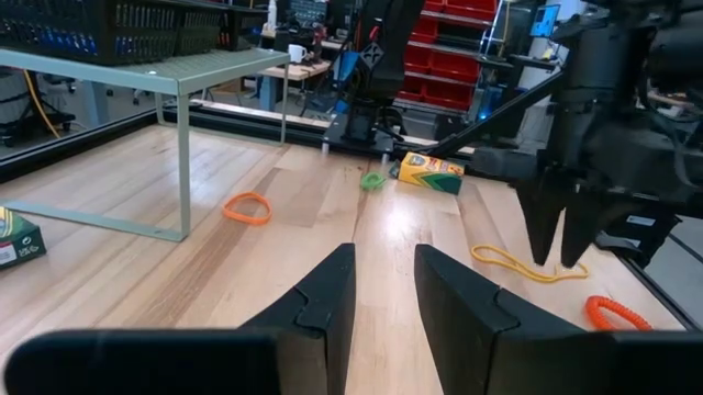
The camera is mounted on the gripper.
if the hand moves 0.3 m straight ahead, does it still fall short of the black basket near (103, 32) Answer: No
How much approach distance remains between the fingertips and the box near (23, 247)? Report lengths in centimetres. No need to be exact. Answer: Around 15 cm
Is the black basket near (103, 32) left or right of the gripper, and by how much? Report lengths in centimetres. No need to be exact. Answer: Left: 20 cm
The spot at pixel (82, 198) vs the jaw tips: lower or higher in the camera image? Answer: Higher
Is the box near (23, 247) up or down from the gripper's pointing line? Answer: Down
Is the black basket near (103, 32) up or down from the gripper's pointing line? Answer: Up
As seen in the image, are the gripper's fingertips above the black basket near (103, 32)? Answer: No
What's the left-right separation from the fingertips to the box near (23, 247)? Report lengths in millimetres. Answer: Left: 276 mm
